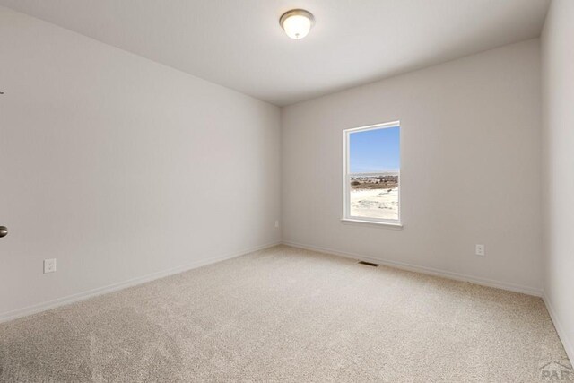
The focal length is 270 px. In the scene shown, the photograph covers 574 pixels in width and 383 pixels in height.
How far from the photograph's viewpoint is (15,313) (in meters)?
2.18

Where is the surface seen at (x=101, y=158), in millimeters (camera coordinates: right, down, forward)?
(-1835, -329, 2674)

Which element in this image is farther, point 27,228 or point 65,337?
point 27,228

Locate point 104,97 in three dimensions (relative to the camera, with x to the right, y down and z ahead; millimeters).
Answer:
(-1826, -942, 2699)

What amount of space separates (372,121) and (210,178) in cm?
235

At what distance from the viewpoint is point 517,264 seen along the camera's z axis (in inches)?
106

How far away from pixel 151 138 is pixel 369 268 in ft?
10.0

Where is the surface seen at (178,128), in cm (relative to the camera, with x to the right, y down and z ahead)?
(-134, -77, 332)

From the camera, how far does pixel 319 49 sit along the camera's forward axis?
2824mm

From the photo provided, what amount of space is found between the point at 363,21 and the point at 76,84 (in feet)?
8.79

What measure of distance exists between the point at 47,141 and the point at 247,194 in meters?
2.43

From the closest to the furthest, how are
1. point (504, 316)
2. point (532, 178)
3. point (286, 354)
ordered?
1. point (286, 354)
2. point (504, 316)
3. point (532, 178)

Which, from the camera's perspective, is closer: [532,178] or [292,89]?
[532,178]

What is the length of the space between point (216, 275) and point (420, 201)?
2.61 meters

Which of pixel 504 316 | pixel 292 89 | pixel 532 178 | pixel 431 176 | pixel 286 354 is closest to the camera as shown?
pixel 286 354

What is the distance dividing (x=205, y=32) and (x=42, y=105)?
5.08 feet

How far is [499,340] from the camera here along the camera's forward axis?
1843mm

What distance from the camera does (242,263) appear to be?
3.69m

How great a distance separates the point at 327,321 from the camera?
6.96 feet

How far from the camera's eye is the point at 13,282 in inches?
86.0

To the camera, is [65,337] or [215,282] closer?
[65,337]

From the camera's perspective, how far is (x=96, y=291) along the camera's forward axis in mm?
2637

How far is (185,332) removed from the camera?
1.96 metres
